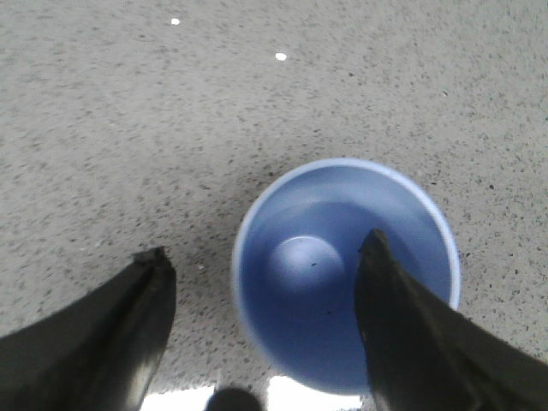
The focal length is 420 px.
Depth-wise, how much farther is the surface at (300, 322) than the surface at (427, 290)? 5.8 inches
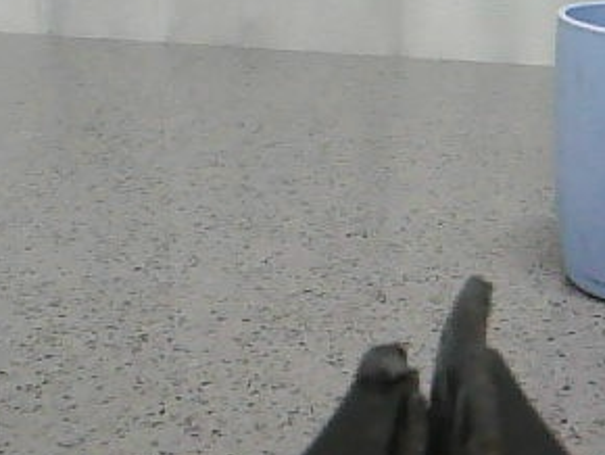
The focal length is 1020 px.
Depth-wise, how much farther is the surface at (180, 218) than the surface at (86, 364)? 4.8 inches
